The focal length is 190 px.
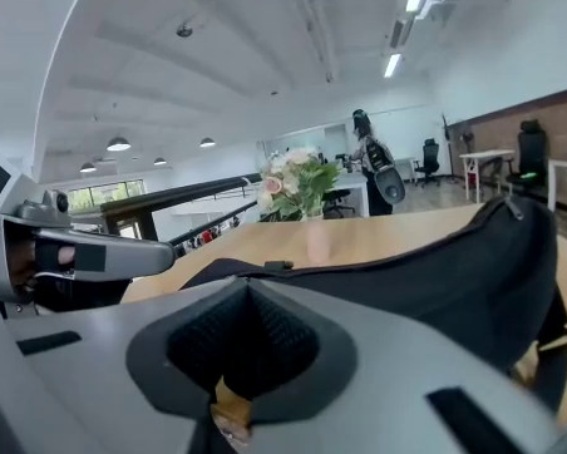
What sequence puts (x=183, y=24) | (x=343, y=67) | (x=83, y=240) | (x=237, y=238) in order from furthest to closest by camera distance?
(x=343, y=67)
(x=183, y=24)
(x=237, y=238)
(x=83, y=240)

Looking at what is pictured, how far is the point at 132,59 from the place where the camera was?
1.79 metres

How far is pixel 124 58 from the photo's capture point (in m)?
1.68

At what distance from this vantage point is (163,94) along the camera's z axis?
317.3 centimetres

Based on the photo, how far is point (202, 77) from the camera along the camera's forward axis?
309.0 cm

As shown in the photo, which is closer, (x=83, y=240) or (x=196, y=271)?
(x=83, y=240)

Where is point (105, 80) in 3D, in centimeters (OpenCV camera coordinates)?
(-331.3, -268.0, 191.1)

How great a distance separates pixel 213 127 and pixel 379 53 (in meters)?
5.06

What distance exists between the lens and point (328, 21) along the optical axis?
2157 mm

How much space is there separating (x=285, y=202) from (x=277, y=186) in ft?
0.15

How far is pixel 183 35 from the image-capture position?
1325 mm

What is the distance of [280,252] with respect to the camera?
626 mm

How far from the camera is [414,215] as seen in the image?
0.70 metres

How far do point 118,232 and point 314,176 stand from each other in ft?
2.27

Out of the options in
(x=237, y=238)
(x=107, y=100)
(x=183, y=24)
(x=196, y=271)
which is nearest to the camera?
(x=196, y=271)

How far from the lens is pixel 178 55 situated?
2.22m

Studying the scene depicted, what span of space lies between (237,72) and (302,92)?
2.34 metres

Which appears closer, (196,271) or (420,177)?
(196,271)

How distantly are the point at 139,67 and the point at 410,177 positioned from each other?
6.75 meters

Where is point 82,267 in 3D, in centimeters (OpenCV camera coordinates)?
(-12.9, 3.5, 8.4)

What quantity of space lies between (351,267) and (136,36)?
3852mm

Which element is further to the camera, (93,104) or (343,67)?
(343,67)

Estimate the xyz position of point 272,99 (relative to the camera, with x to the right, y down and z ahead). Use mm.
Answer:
(-203, -3843, 4955)
